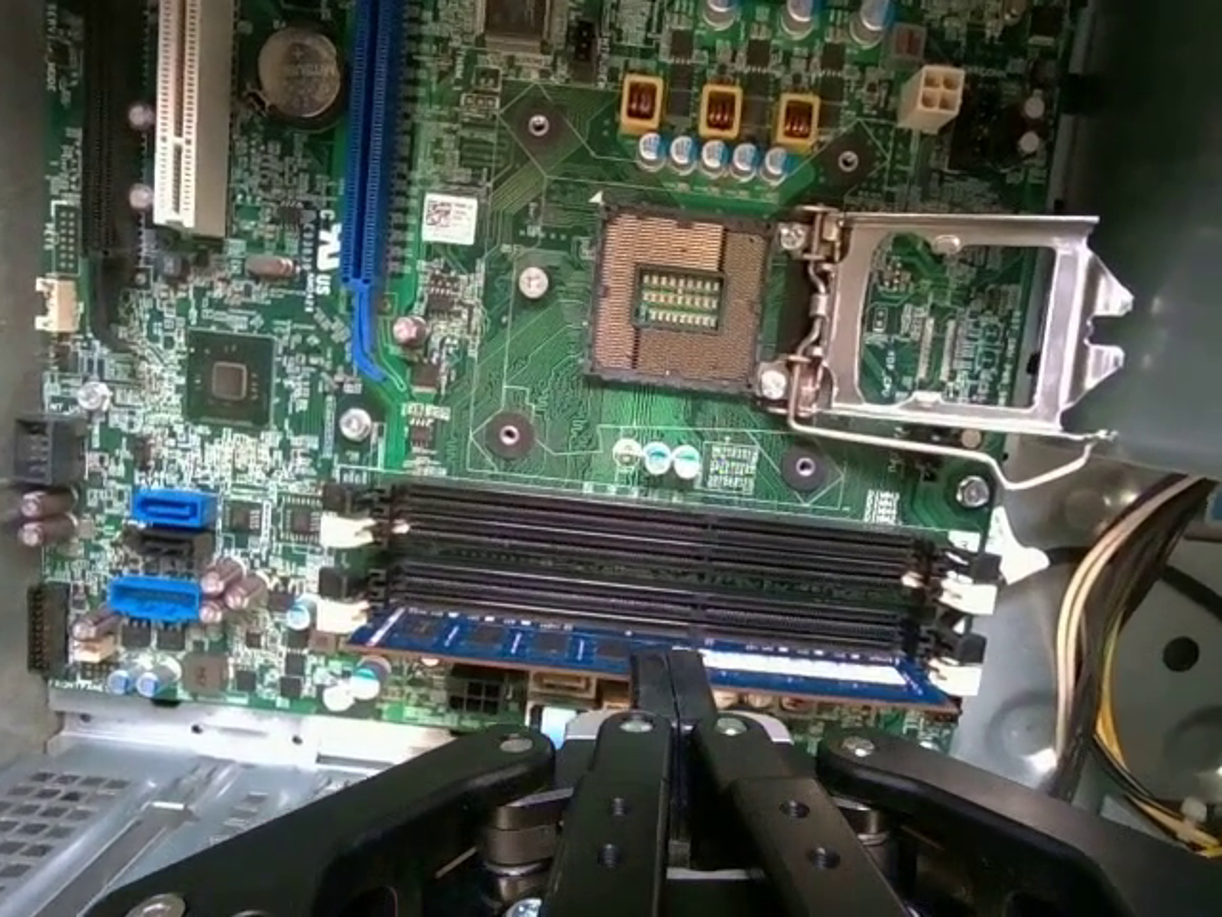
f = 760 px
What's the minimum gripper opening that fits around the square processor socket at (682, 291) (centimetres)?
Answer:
4.1 cm
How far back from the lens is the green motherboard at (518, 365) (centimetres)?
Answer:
18.9 cm
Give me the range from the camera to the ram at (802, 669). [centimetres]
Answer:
17.9 cm
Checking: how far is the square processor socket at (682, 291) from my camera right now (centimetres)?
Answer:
18.5 cm
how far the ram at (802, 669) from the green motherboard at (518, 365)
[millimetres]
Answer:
101 mm
